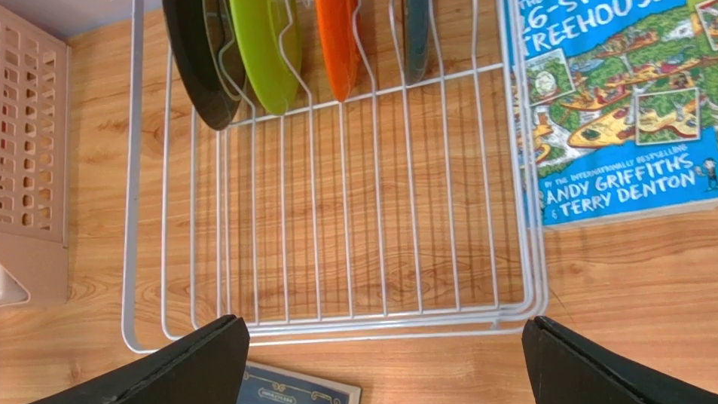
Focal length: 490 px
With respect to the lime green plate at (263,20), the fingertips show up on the right side of the frame.
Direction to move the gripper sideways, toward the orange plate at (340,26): left.
